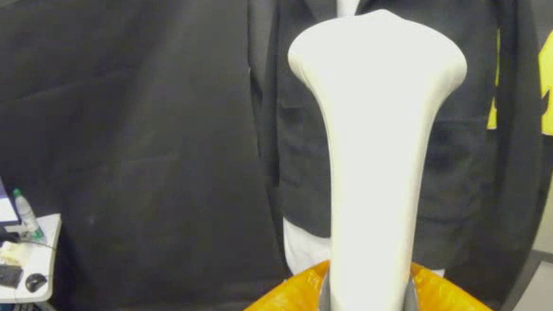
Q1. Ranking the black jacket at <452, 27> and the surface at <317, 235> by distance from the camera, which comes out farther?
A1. surface at <317, 235>

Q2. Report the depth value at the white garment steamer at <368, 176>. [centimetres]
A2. 12.3

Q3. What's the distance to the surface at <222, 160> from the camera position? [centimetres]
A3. 115.4

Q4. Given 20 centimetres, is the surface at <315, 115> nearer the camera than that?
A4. No.

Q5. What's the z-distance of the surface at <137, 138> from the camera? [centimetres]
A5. 100.0

